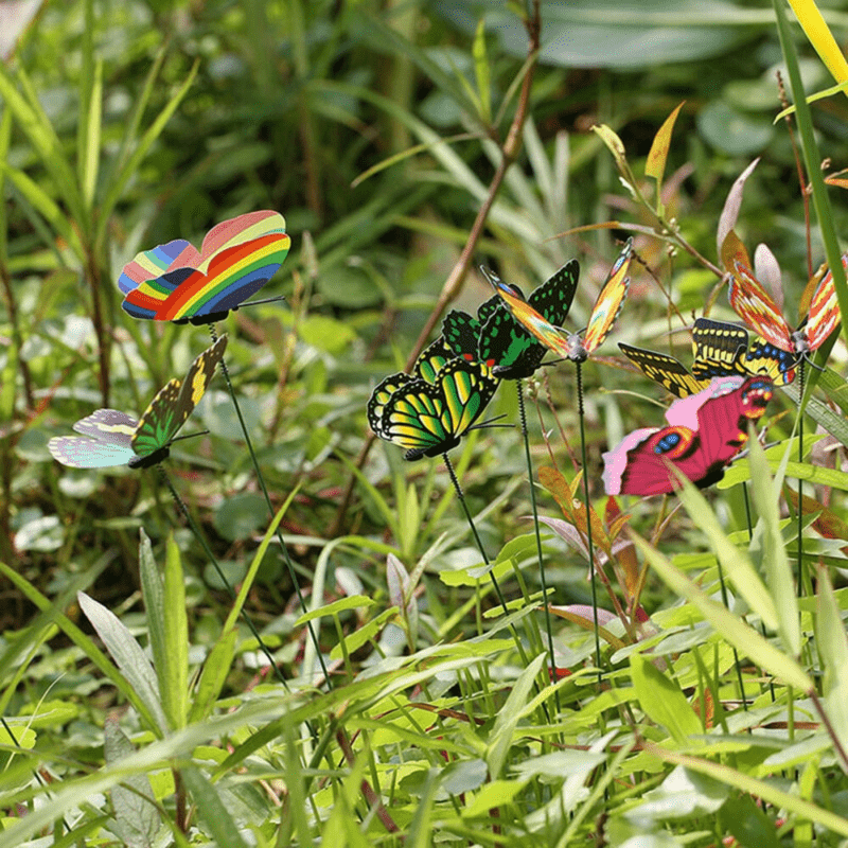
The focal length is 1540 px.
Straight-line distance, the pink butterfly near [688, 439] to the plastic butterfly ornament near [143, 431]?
About 21.4cm.
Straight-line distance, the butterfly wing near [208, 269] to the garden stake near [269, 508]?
About 10.9cm.
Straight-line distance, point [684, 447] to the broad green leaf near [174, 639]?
About 20.3cm.
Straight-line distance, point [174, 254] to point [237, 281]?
About 3.4cm.
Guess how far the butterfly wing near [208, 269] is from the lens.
Depth: 63.8cm.
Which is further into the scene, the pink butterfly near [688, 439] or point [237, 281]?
Point [237, 281], it's more distant.
